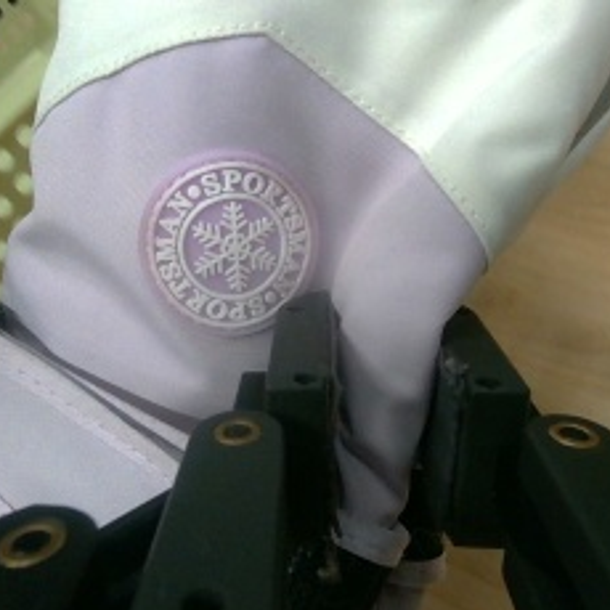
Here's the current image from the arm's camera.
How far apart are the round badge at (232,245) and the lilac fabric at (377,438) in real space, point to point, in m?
0.038 metres.
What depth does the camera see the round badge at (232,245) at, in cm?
9.1 centimetres.
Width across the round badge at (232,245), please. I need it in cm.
2.7 centimetres.
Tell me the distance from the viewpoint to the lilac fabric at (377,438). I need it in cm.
8.9 centimetres.
